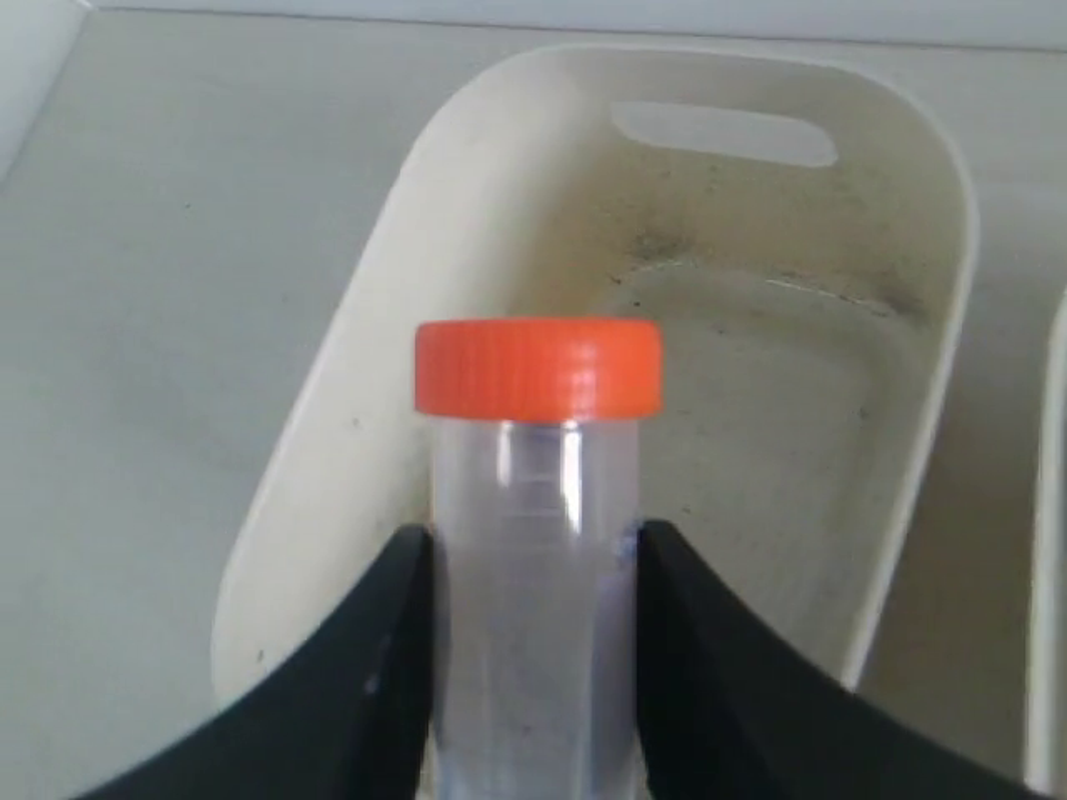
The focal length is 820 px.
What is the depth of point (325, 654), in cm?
7.8
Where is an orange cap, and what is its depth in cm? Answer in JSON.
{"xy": [537, 369], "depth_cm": 9.2}
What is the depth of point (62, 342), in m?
0.579
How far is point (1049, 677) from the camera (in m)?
0.258
